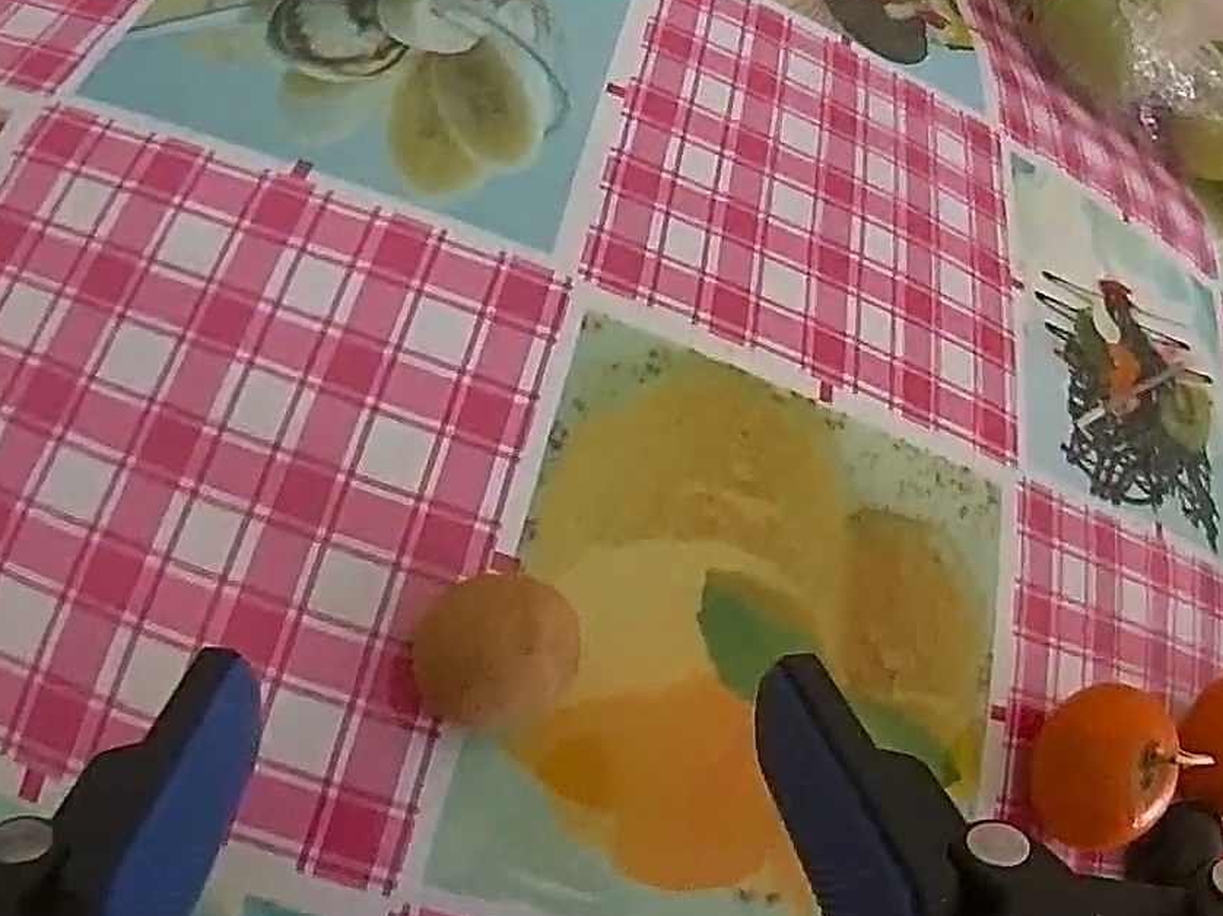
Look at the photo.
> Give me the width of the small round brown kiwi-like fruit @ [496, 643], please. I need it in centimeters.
2.6
